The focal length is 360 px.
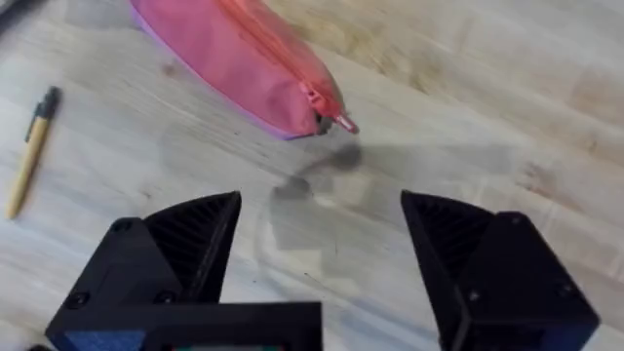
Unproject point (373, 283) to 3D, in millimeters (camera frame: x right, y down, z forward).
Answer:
(58, 115, 363)

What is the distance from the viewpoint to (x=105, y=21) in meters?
0.363

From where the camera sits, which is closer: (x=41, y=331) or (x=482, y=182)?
(x=482, y=182)

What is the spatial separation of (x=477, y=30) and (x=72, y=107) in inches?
16.44

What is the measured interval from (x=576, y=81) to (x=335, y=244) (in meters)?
0.287

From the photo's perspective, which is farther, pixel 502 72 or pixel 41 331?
pixel 41 331

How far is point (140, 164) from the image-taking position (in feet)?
1.209

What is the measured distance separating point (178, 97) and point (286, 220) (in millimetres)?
167

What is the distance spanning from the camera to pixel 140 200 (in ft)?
1.215

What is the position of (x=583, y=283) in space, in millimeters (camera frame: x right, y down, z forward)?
(265, 112, 354)

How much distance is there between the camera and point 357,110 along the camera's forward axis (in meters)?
0.358

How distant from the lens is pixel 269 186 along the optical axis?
364 millimetres

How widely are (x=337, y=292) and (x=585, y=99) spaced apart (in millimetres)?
311

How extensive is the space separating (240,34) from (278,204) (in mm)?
166

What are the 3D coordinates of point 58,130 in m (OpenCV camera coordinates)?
(-0.268, -0.042, 0.370)

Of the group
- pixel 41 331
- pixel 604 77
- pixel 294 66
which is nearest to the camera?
pixel 294 66

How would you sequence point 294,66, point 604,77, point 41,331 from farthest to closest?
point 41,331 → point 604,77 → point 294,66

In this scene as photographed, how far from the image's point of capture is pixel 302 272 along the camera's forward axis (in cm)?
36.6

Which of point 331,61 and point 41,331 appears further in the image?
point 41,331

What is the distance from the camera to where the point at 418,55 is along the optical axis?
0.354 m

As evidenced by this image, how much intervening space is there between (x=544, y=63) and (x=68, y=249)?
0.521 m

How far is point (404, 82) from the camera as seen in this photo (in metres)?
0.355

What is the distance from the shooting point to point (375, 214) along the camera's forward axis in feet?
1.184
